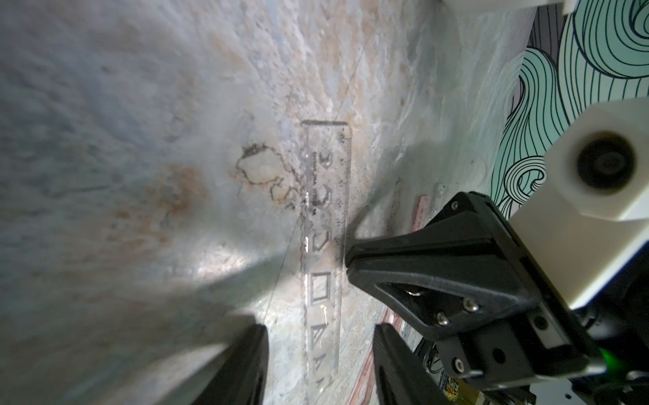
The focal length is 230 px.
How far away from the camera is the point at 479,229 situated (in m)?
0.132

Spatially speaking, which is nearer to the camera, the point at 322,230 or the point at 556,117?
the point at 322,230

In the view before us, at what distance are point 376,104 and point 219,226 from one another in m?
0.100

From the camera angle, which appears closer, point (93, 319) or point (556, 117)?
point (93, 319)

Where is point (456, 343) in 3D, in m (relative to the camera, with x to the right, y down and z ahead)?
(0.084, 0.079, 0.139)

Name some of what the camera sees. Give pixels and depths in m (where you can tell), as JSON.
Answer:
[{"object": "clear ruler", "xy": [324, 245]}, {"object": "table", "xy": [140, 175], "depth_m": 0.057}]

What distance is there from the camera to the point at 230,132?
71 millimetres

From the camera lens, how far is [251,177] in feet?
0.261

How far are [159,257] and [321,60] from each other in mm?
86

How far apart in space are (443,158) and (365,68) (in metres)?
0.166

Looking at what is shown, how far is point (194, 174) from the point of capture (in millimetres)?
66

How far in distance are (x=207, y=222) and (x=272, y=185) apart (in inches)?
1.03

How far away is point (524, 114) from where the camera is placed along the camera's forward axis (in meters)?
0.546

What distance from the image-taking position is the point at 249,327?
9.4cm

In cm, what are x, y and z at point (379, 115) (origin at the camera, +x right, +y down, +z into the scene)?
(3.4, -4.8, 13.0)

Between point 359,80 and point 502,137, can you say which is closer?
point 359,80

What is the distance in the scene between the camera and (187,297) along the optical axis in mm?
73

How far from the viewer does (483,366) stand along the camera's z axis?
133mm
